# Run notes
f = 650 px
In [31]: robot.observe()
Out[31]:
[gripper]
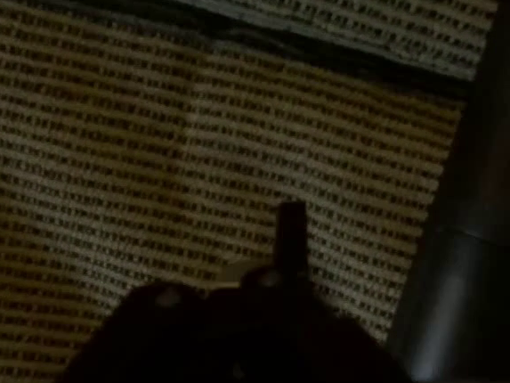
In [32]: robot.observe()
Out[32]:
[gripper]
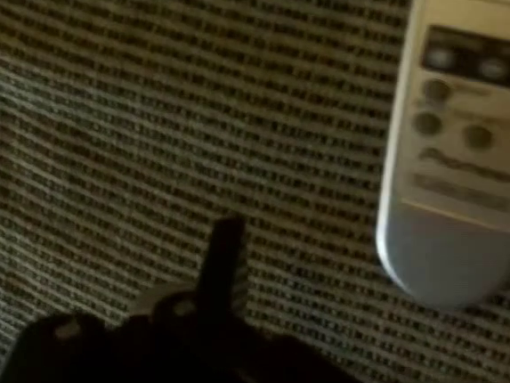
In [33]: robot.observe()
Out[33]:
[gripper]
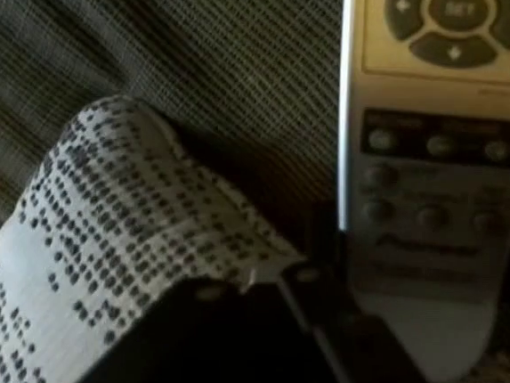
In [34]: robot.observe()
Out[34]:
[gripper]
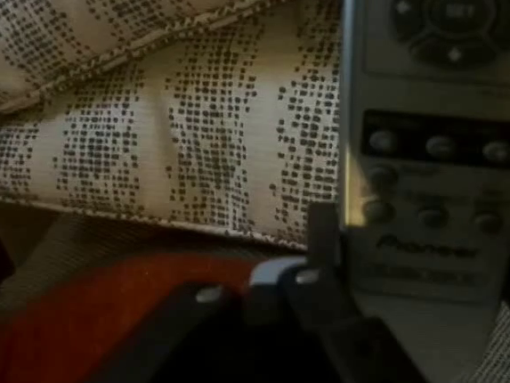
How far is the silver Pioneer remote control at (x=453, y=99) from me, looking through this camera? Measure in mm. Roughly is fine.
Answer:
131 mm.
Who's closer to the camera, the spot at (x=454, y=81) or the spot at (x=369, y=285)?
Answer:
The spot at (x=454, y=81).
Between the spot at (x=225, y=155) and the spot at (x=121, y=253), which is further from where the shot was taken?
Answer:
The spot at (x=121, y=253).
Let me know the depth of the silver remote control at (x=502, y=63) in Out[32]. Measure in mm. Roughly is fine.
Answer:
139 mm.
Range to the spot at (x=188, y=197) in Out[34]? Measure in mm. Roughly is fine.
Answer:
591 mm.
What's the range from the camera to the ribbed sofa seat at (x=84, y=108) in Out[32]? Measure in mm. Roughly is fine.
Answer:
208 mm.
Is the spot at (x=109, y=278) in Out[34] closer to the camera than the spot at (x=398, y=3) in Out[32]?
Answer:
Nope.
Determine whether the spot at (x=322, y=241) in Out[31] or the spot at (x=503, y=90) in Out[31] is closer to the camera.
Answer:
The spot at (x=503, y=90) in Out[31].
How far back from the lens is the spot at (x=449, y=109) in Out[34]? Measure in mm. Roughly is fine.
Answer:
132 mm.
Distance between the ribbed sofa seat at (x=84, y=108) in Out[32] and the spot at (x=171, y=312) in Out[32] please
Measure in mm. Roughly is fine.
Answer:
111 mm.
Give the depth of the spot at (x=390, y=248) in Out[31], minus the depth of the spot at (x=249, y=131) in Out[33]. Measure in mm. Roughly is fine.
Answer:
-161 mm.
